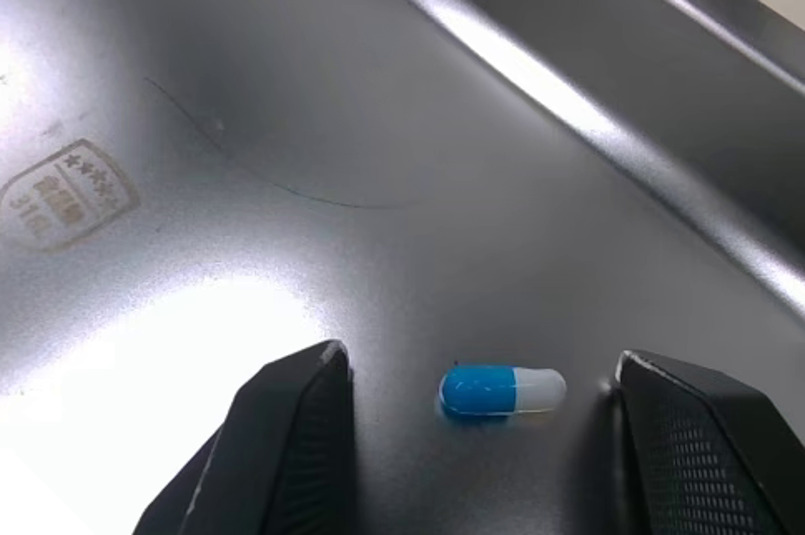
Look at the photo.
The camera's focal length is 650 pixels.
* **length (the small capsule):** 2 cm
